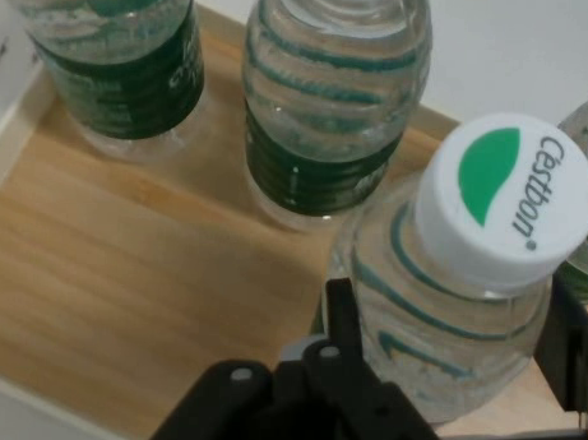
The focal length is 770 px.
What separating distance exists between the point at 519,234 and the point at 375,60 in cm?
9.9

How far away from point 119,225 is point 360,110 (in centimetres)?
15.2

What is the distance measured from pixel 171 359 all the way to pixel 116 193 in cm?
7.9

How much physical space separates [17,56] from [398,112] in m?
0.210

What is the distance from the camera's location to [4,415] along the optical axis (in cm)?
32.5

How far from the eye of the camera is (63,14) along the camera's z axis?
0.242 meters

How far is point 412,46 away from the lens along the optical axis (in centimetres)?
22.4

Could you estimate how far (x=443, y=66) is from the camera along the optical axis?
390mm

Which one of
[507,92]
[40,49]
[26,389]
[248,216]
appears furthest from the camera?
[507,92]

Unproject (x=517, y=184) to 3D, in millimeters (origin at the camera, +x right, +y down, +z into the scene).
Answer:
(40, -6, 138)

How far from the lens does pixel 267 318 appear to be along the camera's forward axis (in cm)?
34.2

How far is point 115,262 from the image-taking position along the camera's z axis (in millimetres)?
343

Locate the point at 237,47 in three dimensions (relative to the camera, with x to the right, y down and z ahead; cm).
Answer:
(-2.7, -8.4, 37.7)

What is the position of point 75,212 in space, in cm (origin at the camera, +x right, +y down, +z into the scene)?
(-9.7, -0.3, 34.8)

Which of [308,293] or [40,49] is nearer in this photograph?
[40,49]

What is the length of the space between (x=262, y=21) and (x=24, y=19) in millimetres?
82

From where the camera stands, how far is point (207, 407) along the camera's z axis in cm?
13.0

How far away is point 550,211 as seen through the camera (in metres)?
0.136

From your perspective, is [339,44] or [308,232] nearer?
[339,44]

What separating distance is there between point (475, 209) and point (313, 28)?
93 mm

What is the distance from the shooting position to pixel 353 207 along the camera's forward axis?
32.0cm

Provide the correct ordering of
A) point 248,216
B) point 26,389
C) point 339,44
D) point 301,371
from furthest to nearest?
point 248,216 → point 26,389 → point 339,44 → point 301,371

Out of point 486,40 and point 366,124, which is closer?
point 366,124
